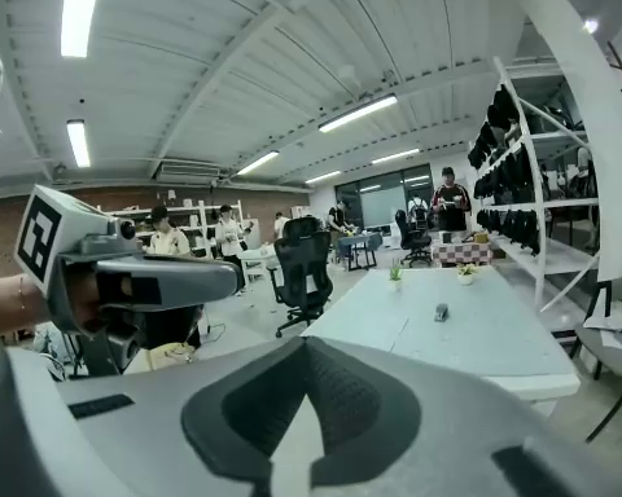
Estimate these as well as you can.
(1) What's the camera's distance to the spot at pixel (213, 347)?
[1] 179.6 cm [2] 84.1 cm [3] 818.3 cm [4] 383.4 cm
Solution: 1
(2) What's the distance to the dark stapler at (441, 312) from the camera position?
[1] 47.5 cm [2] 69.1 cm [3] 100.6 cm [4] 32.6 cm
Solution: 1
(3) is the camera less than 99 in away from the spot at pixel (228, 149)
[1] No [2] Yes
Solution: 1
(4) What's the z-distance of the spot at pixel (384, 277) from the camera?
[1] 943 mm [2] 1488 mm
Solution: 1
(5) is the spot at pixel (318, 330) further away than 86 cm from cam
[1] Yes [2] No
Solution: 2
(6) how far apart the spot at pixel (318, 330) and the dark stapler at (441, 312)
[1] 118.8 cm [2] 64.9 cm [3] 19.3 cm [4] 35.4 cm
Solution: 4
